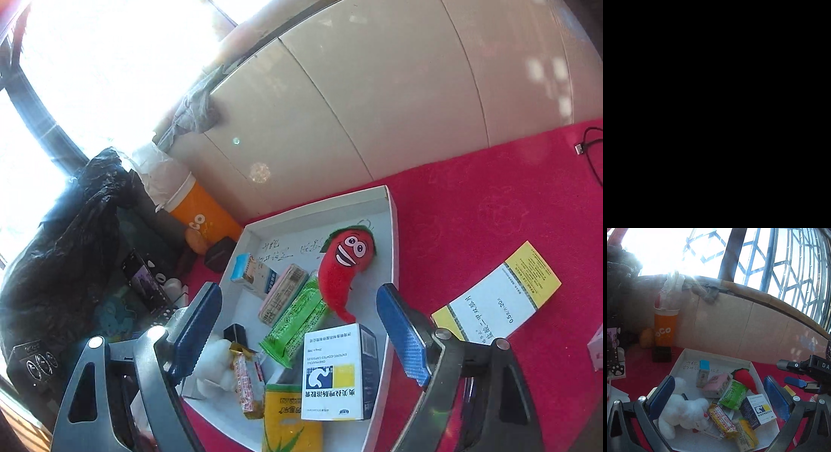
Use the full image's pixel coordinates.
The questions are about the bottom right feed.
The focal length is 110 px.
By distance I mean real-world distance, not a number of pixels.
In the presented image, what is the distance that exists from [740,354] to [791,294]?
590 mm

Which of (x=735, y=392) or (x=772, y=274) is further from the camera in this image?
(x=772, y=274)

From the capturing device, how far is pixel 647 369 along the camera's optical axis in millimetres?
261

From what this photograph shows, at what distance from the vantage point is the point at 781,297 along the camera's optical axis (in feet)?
1.898

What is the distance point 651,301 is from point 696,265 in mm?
314

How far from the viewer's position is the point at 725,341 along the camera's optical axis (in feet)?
1.403

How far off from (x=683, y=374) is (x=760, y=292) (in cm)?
42.4

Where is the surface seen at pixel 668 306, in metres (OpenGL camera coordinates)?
(-0.143, 0.096, -0.266)

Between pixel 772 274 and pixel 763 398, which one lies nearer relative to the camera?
pixel 763 398

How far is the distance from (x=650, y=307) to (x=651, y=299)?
0.035m

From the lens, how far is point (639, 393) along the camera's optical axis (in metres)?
0.181

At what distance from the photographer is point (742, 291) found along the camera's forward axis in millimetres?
384

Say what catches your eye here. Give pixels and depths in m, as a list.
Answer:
- tiled wall (737, 326): 0.406 m
- orange cup (665, 329): 0.304 m
- white plush bear (684, 414): 0.123 m
- yellow snack bar (722, 421): 0.145 m
- red chili plush (744, 379): 0.261 m
- blue-topped box (703, 373): 0.243 m

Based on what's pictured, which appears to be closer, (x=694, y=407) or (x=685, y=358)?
(x=694, y=407)

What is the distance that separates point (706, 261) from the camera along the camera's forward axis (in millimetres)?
457

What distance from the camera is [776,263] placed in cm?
49.0

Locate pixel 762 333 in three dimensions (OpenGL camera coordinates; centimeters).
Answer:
(18.5, 2.6, -42.4)

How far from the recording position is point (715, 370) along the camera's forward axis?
0.349m
